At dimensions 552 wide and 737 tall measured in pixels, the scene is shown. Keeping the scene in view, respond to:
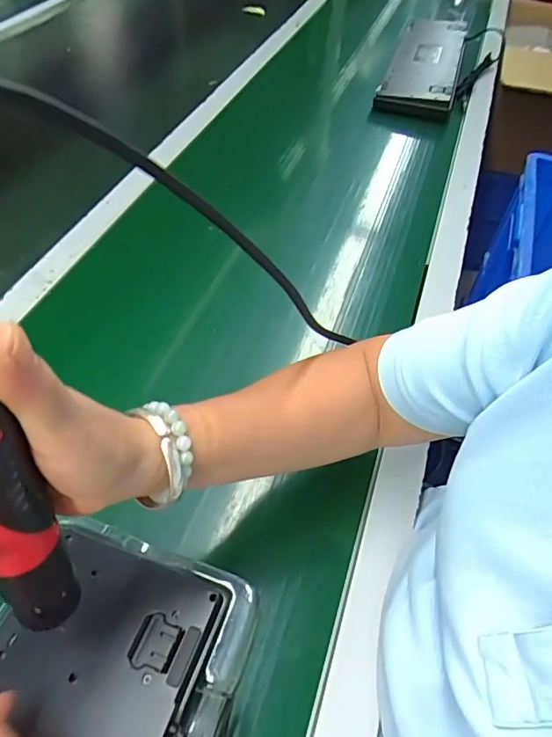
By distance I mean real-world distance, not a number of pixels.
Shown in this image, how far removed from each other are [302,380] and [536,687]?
19.9 cm

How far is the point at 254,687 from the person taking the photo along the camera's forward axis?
0.35 meters

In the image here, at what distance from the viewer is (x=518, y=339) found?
0.907 ft

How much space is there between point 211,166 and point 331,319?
62.4 cm

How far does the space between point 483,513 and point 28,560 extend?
0.23 metres

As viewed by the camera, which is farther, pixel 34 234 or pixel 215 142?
pixel 215 142

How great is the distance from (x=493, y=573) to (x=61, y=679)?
0.875 ft

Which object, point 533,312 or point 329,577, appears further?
point 329,577

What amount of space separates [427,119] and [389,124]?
2.59 inches

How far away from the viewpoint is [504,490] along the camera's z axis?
269 mm

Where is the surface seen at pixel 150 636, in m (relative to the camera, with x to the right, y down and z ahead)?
(-0.081, 0.174, 0.325)

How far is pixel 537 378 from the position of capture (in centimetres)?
25.6

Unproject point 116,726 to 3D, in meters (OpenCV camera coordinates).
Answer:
(-0.094, 0.210, 0.295)

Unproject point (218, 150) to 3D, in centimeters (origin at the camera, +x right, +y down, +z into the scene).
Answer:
(-11.8, -44.7, 102.9)

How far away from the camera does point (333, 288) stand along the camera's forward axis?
61.0 centimetres

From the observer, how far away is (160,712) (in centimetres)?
29.9

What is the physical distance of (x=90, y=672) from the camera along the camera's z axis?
314mm

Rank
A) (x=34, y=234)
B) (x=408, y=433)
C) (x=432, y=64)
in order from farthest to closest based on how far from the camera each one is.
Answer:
(x=432, y=64), (x=34, y=234), (x=408, y=433)

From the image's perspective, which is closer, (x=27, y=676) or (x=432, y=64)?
(x=27, y=676)

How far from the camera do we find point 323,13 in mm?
1405

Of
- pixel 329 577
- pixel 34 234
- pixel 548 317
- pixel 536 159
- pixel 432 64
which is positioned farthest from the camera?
pixel 432 64

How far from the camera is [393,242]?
700 millimetres

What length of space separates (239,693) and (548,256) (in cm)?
101.5
